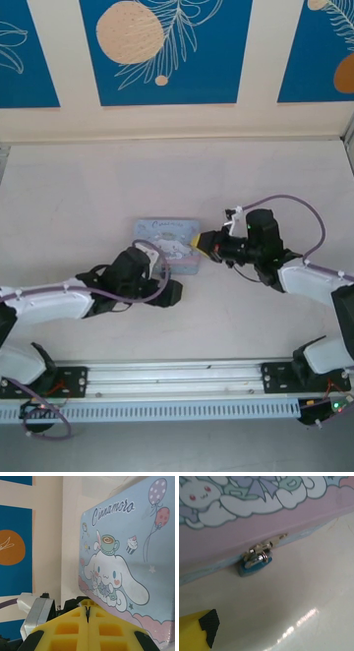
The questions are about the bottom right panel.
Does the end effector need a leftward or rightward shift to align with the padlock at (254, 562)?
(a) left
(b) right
a

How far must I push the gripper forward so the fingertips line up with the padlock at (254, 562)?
15 millimeters

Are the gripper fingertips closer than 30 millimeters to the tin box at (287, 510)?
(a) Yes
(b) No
b

